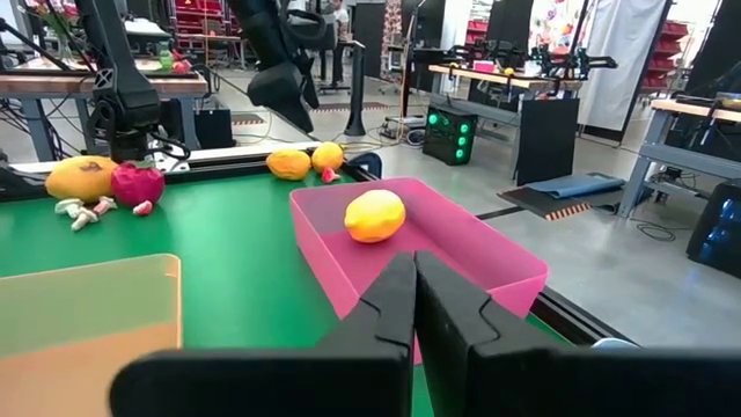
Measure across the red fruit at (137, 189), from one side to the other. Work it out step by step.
Physical size ≈ 5.3 cm
Edge pixels: (137, 167), (137, 204)
Size in the image = 204 - 167 = 37 px
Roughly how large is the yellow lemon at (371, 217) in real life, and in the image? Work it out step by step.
Physical size ≈ 7.9 cm
Edge pixels: (348, 232), (401, 200)
Size in the image = sqrt((401 - 348)^2 + (232 - 200)^2) = 62 px
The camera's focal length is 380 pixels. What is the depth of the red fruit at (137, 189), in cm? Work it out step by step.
Distance = focal length * physical size / size in the image = 380 * 5.3 / 37 = 54.4 cm
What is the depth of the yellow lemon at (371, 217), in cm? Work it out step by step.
Distance = focal length * physical size / size in the image = 380 * 7.9 / 62 = 48.4 cm
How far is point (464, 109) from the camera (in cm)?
359.3
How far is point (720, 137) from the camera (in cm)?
231.1
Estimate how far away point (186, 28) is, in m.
4.546
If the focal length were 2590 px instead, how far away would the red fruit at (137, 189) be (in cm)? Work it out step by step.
Distance = focal length * physical size / size in the image = 2590 * 5.3 / 37 = 371.0 cm
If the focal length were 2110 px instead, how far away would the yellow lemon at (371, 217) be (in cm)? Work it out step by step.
Distance = focal length * physical size / size in the image = 2110 * 7.9 / 62 = 268.9 cm
